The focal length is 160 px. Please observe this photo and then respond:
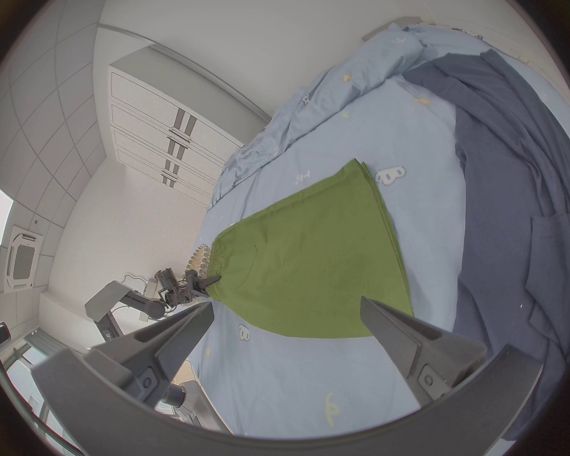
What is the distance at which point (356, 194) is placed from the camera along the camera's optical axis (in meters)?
0.246

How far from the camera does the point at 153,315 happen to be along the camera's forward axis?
0.353 metres

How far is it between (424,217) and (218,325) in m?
0.545

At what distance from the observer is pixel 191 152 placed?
1.393 m

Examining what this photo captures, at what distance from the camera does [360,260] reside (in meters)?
0.200

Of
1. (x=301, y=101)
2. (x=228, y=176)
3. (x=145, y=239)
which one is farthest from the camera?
(x=145, y=239)

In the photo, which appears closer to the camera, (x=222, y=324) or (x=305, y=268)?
(x=305, y=268)

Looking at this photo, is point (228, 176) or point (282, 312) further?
point (228, 176)

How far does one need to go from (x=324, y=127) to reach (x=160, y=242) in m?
3.581

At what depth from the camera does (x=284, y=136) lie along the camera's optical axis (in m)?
0.569

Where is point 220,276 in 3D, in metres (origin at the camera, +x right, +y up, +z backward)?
(-0.192, -0.144, -0.444)

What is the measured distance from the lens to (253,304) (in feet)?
0.854

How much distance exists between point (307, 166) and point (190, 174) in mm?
1872

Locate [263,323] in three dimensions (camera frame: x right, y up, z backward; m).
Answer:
(-0.036, -0.158, -0.239)

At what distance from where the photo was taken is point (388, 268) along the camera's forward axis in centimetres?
17.0

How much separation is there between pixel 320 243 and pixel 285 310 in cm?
11.9

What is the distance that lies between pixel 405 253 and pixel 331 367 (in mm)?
176

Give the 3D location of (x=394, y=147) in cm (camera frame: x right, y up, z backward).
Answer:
(19.4, 14.1, -22.8)

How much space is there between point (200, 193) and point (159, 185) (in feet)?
2.739

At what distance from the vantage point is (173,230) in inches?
114.34

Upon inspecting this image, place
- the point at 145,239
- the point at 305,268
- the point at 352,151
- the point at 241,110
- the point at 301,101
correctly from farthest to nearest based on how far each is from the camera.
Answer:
1. the point at 145,239
2. the point at 241,110
3. the point at 301,101
4. the point at 352,151
5. the point at 305,268

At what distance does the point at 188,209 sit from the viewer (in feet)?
8.973
